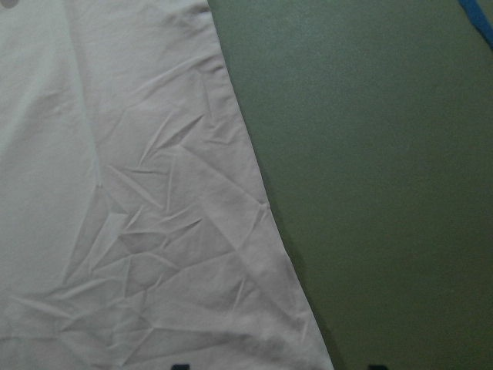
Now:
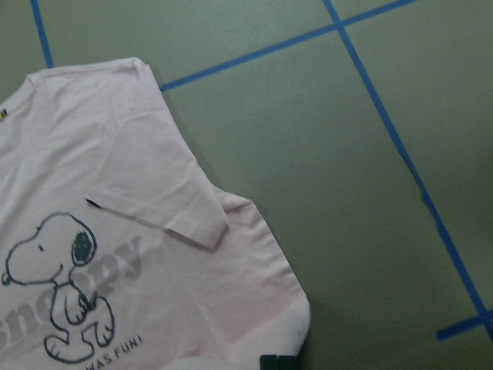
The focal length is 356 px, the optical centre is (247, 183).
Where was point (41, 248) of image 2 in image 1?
out of view
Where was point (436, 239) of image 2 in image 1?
out of view
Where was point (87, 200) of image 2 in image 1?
out of view
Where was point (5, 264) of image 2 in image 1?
out of view
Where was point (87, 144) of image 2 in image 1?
out of view
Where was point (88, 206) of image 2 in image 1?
out of view
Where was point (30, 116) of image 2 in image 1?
out of view
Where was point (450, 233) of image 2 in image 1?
out of view
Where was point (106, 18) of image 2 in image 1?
out of view
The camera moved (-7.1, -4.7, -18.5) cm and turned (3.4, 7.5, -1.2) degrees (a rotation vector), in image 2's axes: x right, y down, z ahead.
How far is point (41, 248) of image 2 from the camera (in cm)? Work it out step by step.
Same point in image 1: out of view, so can't triangulate
Estimated depth ≈ 43.2 cm
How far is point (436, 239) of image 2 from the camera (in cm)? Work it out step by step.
Same point in image 1: out of view, so can't triangulate
Estimated depth ≈ 41.2 cm
